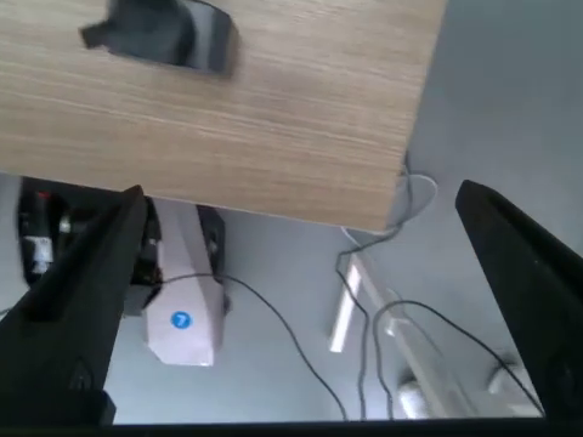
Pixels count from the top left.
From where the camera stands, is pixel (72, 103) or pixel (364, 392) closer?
pixel (72, 103)
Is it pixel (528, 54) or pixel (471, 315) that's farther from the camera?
pixel (471, 315)
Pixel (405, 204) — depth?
112.7 centimetres
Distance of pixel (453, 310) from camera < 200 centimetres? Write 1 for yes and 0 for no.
1
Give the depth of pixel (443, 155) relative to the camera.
109.5 centimetres
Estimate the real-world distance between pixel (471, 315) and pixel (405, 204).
41.5 centimetres
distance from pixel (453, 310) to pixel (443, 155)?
47.0 centimetres
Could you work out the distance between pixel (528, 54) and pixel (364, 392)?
107.7 centimetres
